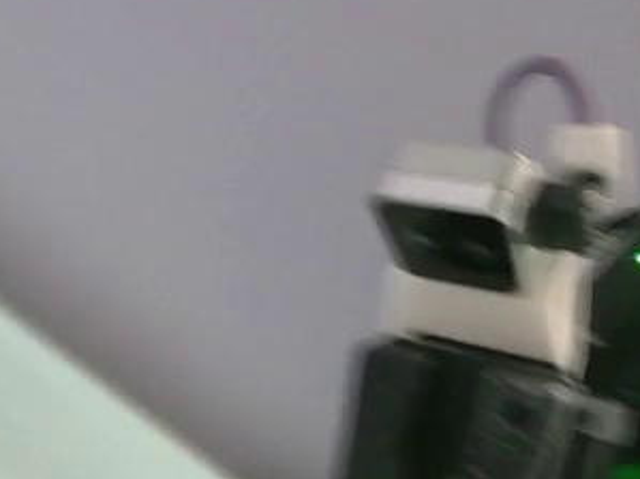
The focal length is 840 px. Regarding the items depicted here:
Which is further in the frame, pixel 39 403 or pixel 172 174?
pixel 172 174

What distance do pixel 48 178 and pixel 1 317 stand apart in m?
0.181

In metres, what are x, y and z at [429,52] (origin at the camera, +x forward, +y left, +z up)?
(0.679, -0.088, 0.151)

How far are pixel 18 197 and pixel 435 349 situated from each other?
1.837ft

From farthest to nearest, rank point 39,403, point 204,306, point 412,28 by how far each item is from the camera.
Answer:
1. point 204,306
2. point 412,28
3. point 39,403

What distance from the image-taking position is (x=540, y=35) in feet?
2.170

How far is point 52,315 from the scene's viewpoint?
712mm

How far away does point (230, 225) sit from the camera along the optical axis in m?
0.739

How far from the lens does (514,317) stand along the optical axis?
0.242 meters

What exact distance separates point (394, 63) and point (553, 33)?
127 mm

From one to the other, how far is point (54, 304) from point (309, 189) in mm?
240

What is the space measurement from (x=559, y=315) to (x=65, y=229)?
1.817 ft

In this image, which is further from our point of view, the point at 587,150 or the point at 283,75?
the point at 283,75

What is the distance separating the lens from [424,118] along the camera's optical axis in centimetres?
70.6

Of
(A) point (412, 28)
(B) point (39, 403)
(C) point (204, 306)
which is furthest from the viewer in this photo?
(C) point (204, 306)

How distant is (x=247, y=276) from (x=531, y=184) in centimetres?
52.2

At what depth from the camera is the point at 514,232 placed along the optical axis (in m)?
0.233

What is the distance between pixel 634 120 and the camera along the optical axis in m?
0.674

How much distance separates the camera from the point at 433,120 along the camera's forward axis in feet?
2.314

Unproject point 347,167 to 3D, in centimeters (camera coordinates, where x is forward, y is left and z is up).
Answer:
(71.7, -2.4, 6.1)

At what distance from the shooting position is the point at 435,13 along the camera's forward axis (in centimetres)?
67.1

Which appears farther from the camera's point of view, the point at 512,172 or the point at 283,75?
the point at 283,75

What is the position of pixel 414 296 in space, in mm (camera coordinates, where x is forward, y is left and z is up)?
(255, -29, -17)
